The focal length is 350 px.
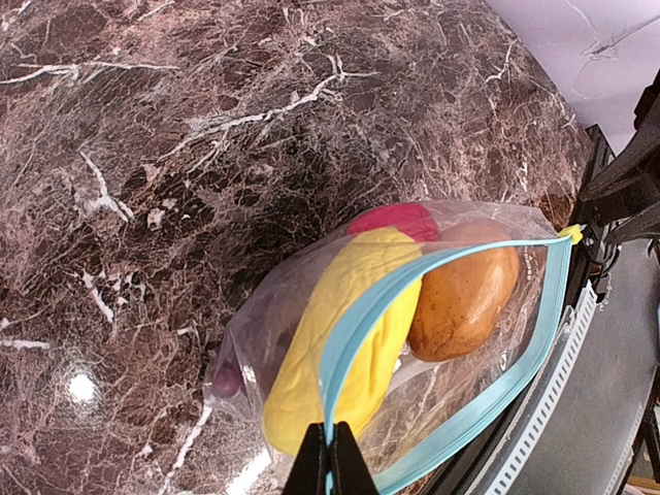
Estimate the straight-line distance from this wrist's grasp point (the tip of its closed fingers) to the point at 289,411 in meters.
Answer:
0.041

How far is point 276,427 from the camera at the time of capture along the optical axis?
13.0cm

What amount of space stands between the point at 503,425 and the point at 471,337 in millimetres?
242

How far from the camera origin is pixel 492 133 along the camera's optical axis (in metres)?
0.376

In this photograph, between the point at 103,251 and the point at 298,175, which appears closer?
the point at 103,251

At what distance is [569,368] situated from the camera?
1.203 feet

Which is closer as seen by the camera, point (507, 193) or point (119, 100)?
point (119, 100)

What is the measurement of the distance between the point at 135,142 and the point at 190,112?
0.163ft

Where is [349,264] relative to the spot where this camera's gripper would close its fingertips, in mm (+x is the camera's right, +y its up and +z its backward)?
(9, 48, -58)

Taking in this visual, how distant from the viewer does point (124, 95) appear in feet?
0.777

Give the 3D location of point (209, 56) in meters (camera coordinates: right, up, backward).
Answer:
(-0.097, 0.168, -0.268)

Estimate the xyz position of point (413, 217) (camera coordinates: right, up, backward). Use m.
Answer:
(0.058, 0.020, -0.218)

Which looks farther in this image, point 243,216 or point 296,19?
point 296,19

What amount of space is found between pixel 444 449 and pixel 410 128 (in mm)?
289

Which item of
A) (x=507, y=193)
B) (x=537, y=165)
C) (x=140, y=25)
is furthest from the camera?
(x=537, y=165)

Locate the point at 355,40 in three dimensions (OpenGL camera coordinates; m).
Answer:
(0.036, 0.218, -0.326)

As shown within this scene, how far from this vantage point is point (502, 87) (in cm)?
40.7

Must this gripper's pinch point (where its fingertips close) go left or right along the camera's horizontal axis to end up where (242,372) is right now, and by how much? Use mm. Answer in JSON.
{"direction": "left", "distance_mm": 57}

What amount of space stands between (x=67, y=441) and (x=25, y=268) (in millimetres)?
129

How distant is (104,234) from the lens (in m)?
0.219

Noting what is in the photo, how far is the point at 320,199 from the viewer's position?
28.2 centimetres

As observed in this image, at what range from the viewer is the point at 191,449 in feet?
0.705

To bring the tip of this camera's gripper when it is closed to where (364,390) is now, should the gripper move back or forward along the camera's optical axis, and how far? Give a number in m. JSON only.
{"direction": "forward", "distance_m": 0.040}

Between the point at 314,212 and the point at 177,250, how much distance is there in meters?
0.108

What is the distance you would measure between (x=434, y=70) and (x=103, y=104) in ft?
1.129

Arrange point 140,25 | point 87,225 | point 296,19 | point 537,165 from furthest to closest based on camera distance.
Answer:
point 537,165
point 296,19
point 140,25
point 87,225

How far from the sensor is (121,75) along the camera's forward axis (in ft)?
0.779
